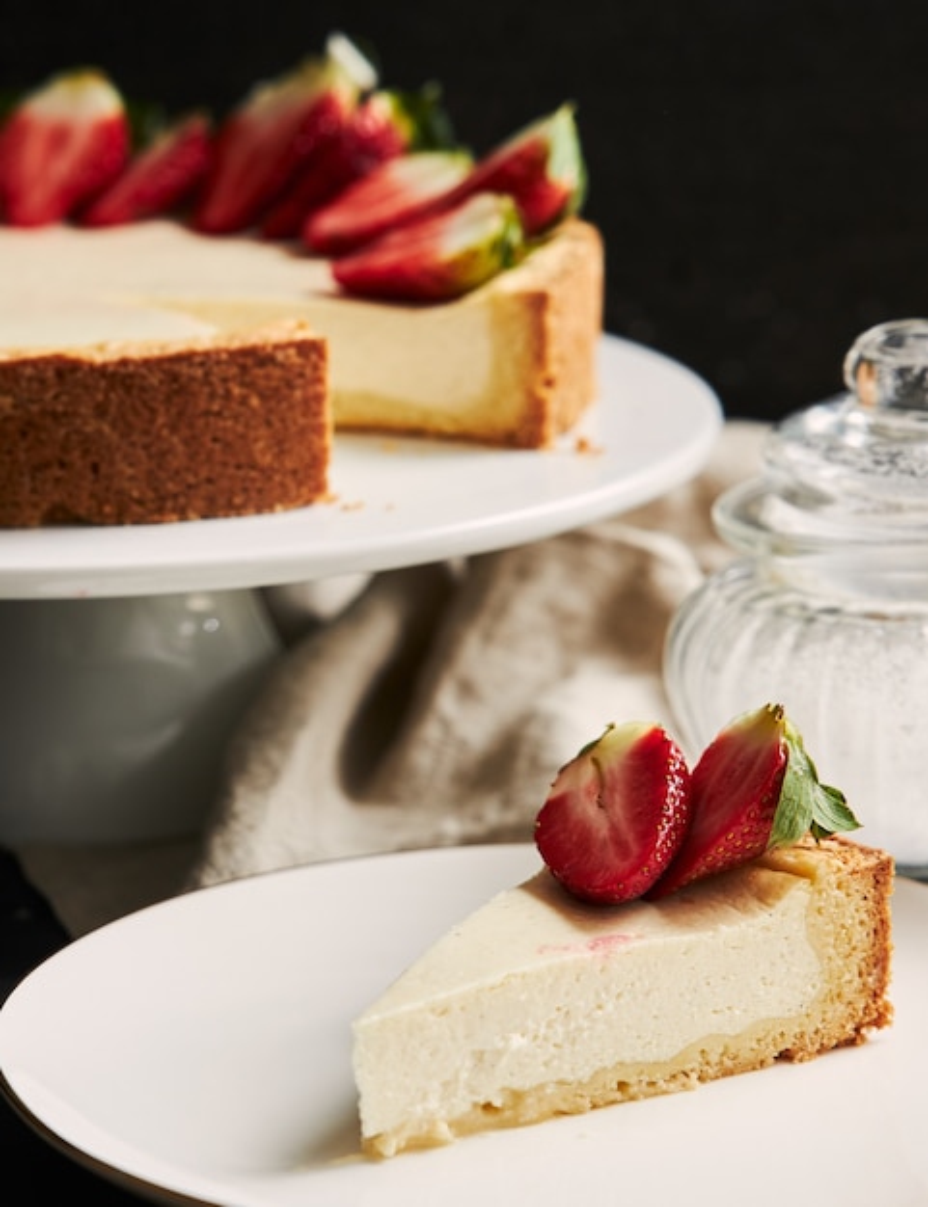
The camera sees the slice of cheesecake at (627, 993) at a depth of 609 millimeters.
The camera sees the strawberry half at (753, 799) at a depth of 607 millimeters.
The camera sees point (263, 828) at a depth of 760 millimeters.
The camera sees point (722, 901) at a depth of 619 millimeters.
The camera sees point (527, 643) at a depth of 862 millimeters.
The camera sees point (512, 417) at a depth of 827 millimeters.
